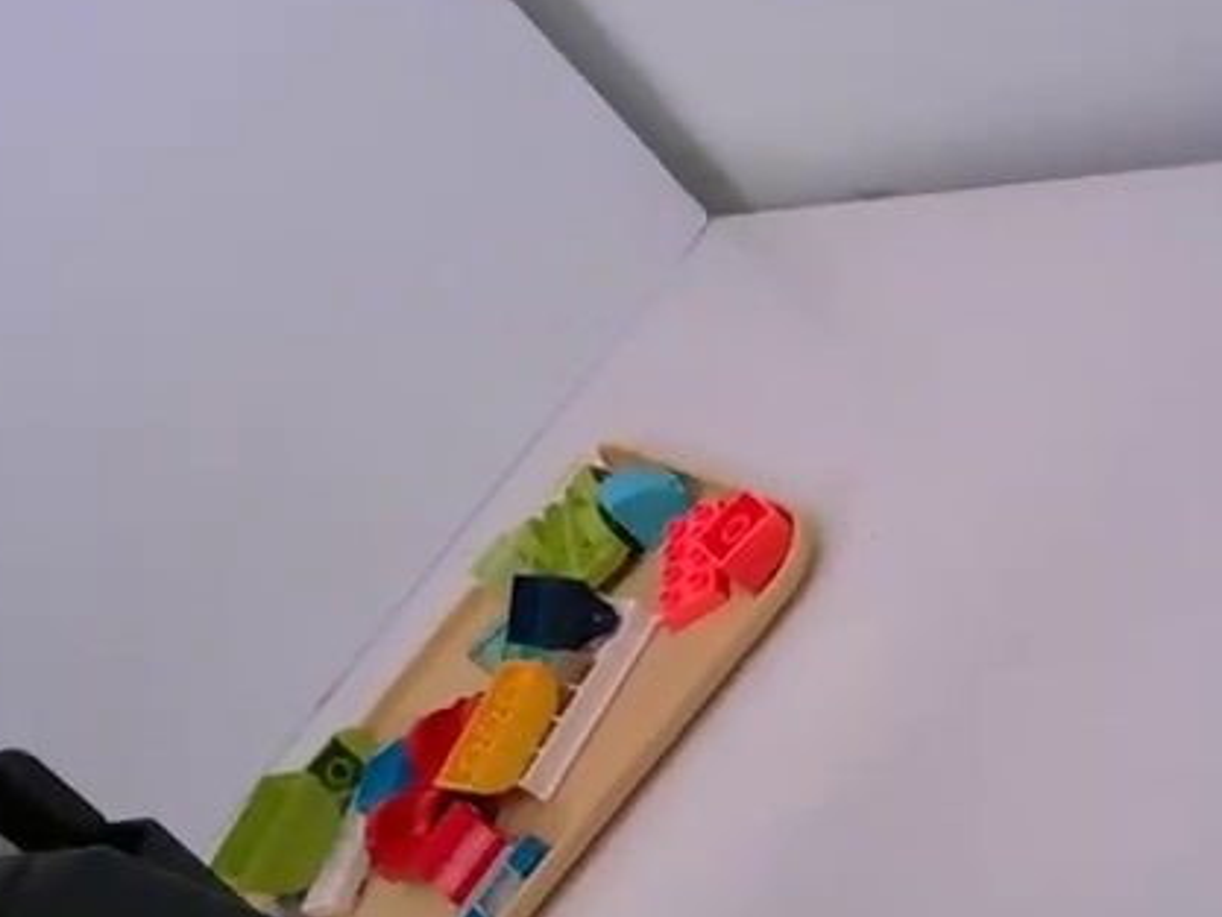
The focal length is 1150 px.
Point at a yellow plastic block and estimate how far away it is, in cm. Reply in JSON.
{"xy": [505, 730], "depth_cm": 48.7}
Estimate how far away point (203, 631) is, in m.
0.728
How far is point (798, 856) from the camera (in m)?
0.367
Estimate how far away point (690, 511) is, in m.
0.553
